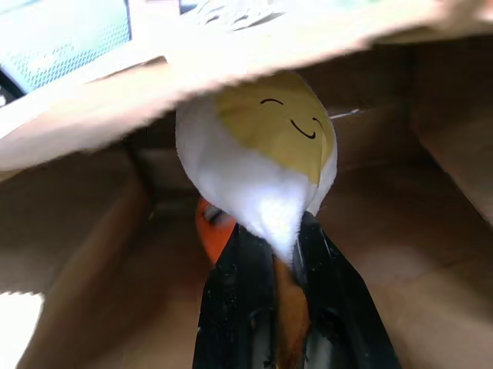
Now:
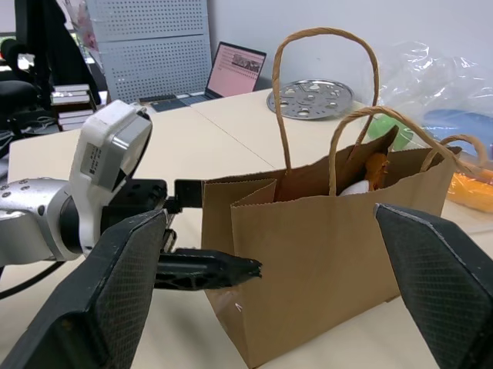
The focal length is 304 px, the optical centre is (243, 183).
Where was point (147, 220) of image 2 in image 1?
on the gripper
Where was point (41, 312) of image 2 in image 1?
on the gripper
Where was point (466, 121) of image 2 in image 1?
out of view
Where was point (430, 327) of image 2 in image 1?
on the gripper
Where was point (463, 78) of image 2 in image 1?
out of view
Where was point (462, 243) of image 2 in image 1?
on the gripper
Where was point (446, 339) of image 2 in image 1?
on the gripper
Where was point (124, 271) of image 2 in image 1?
on the gripper
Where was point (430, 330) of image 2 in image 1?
on the gripper
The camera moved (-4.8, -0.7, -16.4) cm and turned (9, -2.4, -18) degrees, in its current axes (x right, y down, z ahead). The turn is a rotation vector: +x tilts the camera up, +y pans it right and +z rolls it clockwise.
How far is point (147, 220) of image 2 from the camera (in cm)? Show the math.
In image 1: it moves with the camera, so can't triangulate
Depth ≈ 8.6 cm
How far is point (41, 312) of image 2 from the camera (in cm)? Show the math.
In image 1: it moves with the camera, so can't triangulate
Depth ≈ 5.6 cm
